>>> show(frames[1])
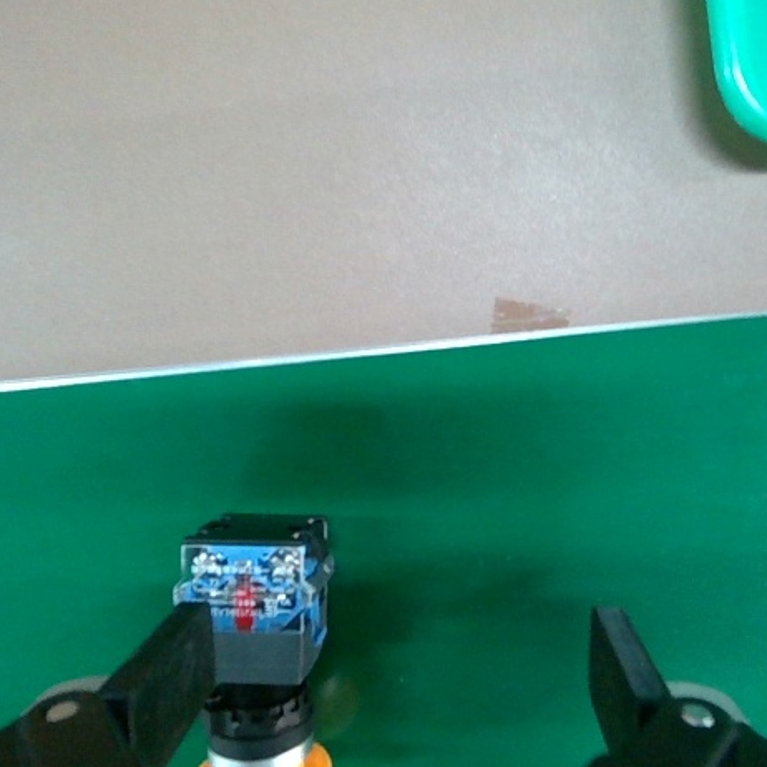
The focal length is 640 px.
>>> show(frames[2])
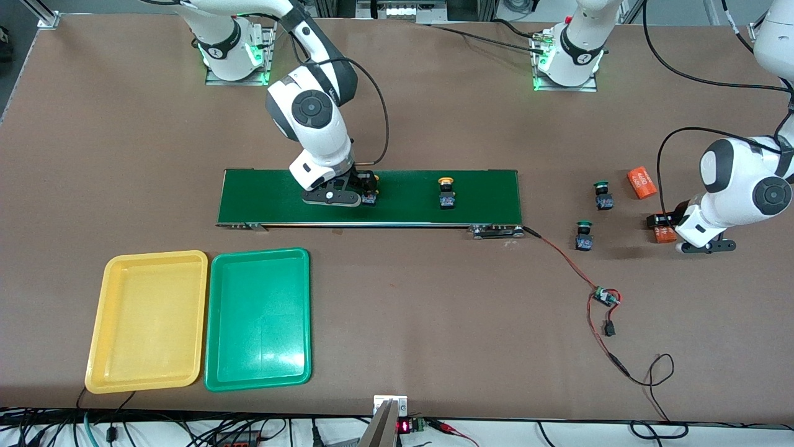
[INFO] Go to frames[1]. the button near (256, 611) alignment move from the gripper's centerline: 36 mm to the left and 6 mm up
